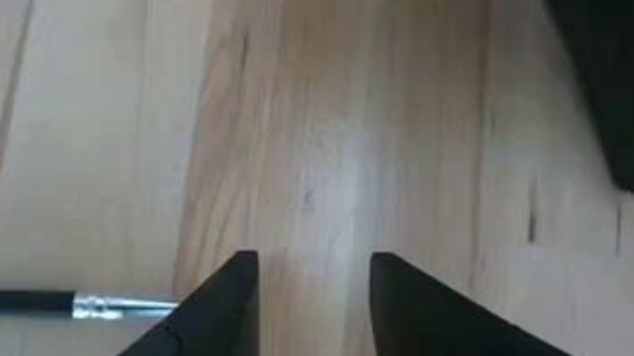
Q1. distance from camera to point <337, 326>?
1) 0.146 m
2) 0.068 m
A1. 1) 0.146 m

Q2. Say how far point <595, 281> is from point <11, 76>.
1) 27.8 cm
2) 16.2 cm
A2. 2) 16.2 cm

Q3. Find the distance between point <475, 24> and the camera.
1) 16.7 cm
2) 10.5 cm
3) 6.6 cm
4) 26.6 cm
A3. 1) 16.7 cm

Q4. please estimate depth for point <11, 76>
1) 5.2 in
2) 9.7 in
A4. 1) 5.2 in

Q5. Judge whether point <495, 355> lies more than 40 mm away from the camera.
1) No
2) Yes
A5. 2) Yes

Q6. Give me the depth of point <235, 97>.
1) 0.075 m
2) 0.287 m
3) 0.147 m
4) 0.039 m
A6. 3) 0.147 m

